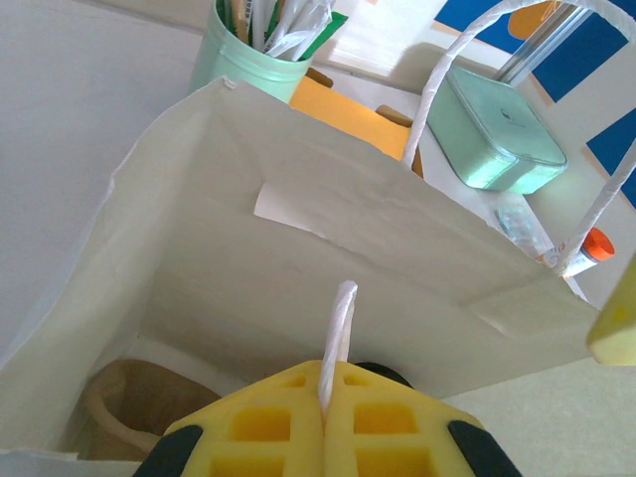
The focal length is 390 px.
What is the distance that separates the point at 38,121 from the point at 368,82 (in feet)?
1.799

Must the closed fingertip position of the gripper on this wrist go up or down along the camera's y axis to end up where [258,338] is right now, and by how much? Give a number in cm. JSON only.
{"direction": "down", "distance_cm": 3.3}

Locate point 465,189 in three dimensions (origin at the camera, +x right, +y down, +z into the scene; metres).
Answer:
(0.263, -0.087, 0.697)

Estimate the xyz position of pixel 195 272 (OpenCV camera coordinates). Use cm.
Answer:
(-6.9, 1.9, 21.7)

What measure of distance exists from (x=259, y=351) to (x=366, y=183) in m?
0.176

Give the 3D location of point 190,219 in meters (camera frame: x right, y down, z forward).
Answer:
(-0.059, -0.009, 0.181)

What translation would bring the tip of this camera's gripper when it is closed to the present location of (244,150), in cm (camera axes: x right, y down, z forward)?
(-2.8, -6.7, 4.9)

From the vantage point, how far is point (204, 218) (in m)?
0.178

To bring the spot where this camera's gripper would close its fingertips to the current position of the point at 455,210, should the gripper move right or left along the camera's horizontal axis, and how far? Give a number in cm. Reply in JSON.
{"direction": "right", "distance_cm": 5.0}

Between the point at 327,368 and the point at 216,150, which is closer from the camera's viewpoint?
the point at 327,368

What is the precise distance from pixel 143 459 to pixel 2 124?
13.09 inches

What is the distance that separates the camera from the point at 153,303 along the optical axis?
26.3 cm

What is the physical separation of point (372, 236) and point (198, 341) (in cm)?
18.7

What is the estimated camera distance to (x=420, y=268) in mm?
176

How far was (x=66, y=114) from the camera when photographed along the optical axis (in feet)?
1.294

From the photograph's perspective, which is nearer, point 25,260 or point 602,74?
point 25,260

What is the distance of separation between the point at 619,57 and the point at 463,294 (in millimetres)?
812

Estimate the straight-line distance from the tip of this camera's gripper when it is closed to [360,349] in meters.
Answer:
0.157

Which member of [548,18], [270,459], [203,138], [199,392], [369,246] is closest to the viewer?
[270,459]

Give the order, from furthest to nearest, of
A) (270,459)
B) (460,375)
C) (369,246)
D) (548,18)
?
(548,18) > (460,375) > (369,246) > (270,459)

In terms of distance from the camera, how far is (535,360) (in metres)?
0.206

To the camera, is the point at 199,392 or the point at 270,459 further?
the point at 199,392

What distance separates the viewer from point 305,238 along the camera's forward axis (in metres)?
0.175

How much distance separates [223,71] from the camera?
355 millimetres

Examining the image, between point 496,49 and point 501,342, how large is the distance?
0.817 meters

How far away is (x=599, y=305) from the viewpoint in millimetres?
732

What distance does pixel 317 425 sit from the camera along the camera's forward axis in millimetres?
64
